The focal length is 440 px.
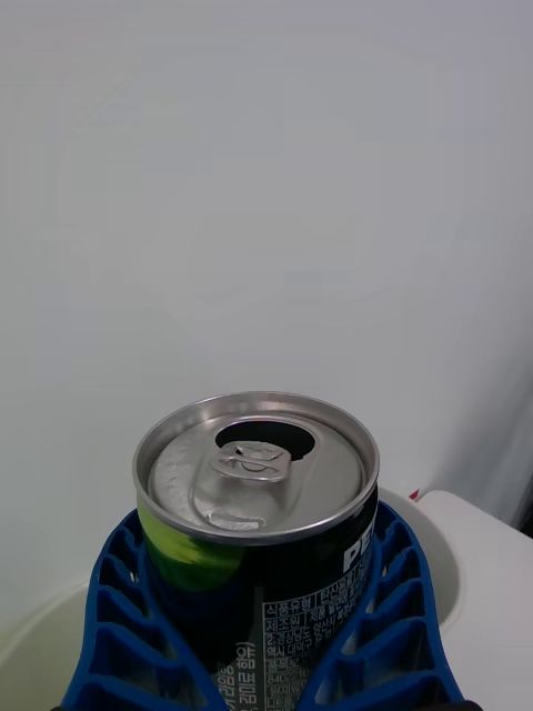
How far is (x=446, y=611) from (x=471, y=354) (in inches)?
16.98

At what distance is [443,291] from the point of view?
0.567 meters

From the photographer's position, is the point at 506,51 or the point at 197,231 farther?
the point at 506,51

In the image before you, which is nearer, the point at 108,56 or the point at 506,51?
the point at 108,56

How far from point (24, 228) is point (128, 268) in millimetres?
63

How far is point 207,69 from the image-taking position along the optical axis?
27.1 cm

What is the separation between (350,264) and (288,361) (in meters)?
0.114

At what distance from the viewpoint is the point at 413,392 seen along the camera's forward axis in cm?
60.9

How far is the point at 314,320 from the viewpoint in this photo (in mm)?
418

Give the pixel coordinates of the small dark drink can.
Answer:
(257,523)

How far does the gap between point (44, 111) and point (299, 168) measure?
0.188 m

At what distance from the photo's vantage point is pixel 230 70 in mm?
281

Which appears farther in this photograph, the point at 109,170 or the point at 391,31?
the point at 391,31

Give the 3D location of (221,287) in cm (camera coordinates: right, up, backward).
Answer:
(-3.3, 5.4, -33.1)

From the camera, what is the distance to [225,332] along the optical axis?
348 mm

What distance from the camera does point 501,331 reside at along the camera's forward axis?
2.383 feet

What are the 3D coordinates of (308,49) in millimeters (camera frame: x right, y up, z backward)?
(32, 225, -315)

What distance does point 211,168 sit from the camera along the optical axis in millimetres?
294
